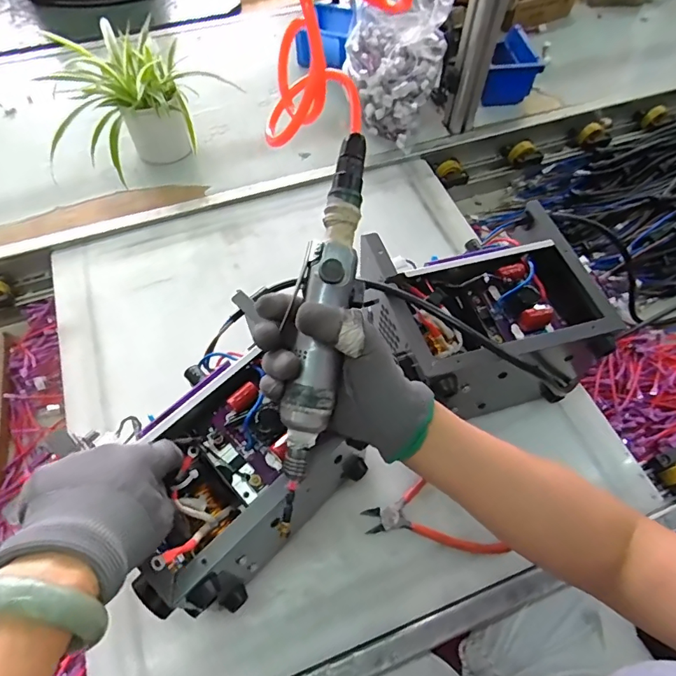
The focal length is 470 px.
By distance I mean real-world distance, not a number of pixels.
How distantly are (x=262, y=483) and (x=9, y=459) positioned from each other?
0.407m

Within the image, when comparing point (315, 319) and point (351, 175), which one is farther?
point (351, 175)

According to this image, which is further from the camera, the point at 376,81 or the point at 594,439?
the point at 376,81

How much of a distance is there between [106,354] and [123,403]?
0.251ft

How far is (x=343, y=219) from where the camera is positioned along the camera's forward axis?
354 mm

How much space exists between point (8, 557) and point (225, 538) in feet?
0.447

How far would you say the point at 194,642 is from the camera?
1.447 feet

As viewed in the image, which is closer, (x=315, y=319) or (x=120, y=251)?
(x=315, y=319)

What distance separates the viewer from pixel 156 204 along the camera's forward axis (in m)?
0.721

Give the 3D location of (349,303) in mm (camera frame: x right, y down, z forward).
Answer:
(9, -26, 356)

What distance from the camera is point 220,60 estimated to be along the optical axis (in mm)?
941

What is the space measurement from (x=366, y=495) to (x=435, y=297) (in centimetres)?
21.8

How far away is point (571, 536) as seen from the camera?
1.125 ft

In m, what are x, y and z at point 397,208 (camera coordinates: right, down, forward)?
(0.094, -0.205, 0.738)

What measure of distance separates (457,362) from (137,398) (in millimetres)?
387

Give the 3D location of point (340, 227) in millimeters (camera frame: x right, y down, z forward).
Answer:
(2, -85, 357)

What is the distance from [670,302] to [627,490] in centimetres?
35.4

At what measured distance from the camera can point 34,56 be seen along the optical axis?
0.893m

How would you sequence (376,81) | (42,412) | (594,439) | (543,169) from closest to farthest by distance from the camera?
(594,439), (42,412), (376,81), (543,169)

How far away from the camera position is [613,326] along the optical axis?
0.437m

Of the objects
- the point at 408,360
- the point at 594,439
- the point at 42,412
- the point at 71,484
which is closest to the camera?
the point at 71,484

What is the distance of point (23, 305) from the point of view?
66.5 centimetres

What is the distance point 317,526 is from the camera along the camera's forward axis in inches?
19.07
